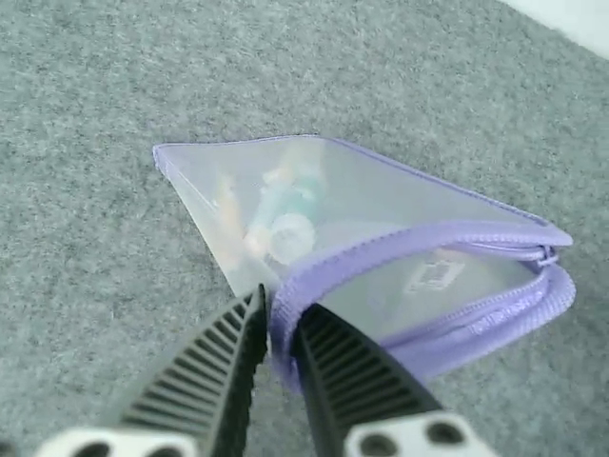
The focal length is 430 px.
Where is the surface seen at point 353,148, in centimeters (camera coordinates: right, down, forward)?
(3.9, -6.3, 33.0)

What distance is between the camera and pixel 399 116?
35.2cm

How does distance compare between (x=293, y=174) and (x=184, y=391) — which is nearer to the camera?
(x=184, y=391)

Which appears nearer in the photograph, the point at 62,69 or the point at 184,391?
the point at 184,391

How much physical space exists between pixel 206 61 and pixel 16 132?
133mm

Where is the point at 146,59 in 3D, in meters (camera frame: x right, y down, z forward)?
(-0.110, -0.119, 0.302)

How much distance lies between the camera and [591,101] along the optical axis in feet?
1.366

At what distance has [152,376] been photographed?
0.093 metres

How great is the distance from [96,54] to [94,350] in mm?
195

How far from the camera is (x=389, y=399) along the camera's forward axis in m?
0.088

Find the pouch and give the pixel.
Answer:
[400,205]

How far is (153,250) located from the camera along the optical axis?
280 millimetres

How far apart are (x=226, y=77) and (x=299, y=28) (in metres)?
0.075

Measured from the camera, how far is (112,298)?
0.880ft

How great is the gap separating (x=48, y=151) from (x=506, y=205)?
344 mm

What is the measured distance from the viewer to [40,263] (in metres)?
0.261

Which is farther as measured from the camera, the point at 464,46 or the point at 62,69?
the point at 464,46

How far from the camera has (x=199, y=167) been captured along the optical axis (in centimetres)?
27.1
